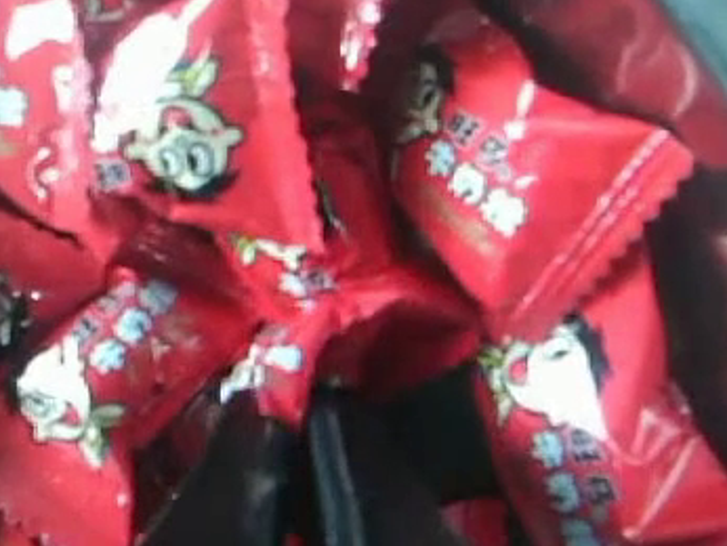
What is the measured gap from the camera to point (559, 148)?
4.43 inches

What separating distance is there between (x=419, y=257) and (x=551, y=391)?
0.070 ft

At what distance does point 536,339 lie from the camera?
0.391ft

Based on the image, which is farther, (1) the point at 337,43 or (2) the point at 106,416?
(2) the point at 106,416

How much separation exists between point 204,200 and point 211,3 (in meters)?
0.02

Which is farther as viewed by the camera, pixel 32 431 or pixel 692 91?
pixel 32 431

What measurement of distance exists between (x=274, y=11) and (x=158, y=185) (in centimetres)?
2.4

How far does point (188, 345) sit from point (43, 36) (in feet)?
0.14

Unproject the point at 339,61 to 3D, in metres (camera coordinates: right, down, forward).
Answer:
(-0.003, -0.023, 0.110)

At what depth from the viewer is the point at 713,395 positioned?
0.407 feet

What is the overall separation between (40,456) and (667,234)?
81mm

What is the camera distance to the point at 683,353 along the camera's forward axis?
12.4 centimetres

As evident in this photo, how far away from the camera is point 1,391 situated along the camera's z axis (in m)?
0.13

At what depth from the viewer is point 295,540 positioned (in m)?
0.11

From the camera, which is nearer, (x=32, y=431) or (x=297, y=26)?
(x=297, y=26)

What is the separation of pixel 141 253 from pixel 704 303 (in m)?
0.07

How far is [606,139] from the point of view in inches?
4.37

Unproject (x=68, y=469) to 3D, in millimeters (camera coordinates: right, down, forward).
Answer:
(-37, 24, 131)

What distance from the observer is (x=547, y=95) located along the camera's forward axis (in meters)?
0.12

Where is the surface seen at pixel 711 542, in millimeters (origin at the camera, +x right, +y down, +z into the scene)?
(37, 28, 116)

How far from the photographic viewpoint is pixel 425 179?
12.1 cm
